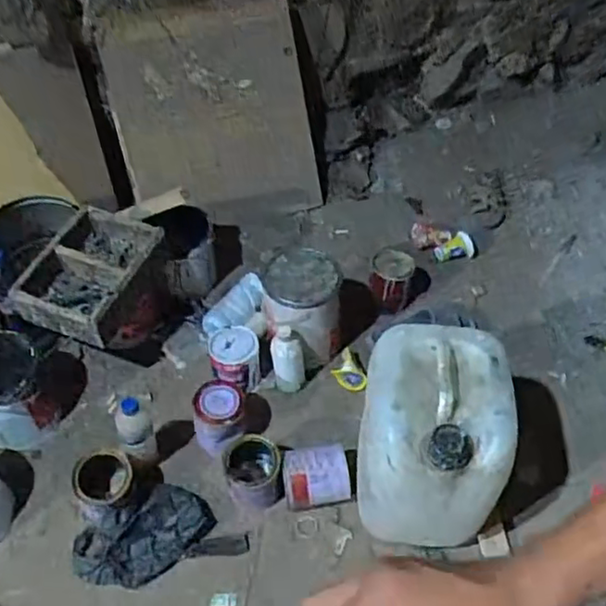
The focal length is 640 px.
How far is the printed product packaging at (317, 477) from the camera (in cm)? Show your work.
Endpoints: (283, 482), (350, 472)
Real size ≈ 13.5 cm
Size in pixels = sqrt((350 - 283)^2 + (482 - 472)^2) = 68 px
Distance from the camera = focal length * real size / size in pixels = 640 * 13.5 / 68 = 127.1 cm
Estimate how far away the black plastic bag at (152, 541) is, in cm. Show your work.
Endpoints: (78, 577), (204, 500)
Real size ≈ 28.8 cm
Size in pixels = sqrt((204 - 78)^2 + (577 - 500)^2) = 148 px
Distance from the camera = focal length * real size / size in pixels = 640 * 28.8 / 148 = 124.5 cm
